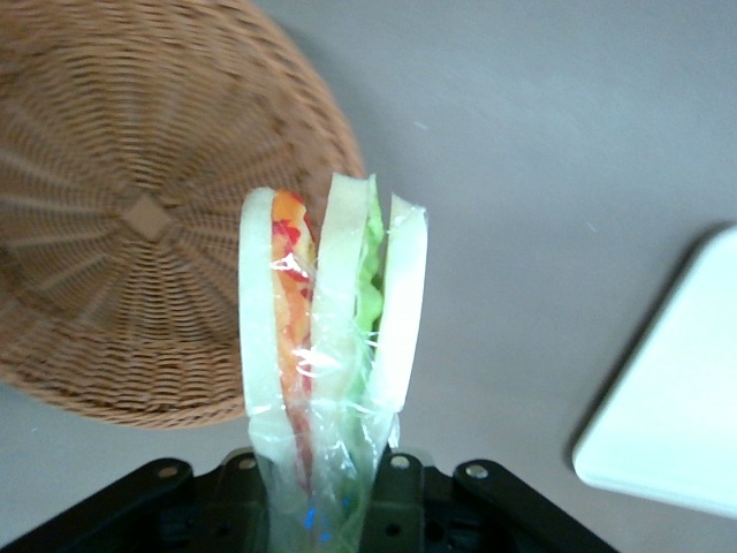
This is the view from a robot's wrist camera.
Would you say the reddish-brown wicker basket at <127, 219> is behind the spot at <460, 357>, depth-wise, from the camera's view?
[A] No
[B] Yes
[A] No
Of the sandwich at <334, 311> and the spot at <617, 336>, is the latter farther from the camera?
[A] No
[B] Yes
[B] Yes
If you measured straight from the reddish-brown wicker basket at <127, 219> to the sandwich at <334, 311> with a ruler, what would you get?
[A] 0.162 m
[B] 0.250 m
[B] 0.250 m
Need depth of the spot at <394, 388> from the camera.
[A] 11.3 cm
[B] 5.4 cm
[A] 11.3 cm
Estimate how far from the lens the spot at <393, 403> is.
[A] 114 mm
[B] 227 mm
[A] 114 mm
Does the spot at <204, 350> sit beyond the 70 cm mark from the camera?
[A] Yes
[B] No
[B] No
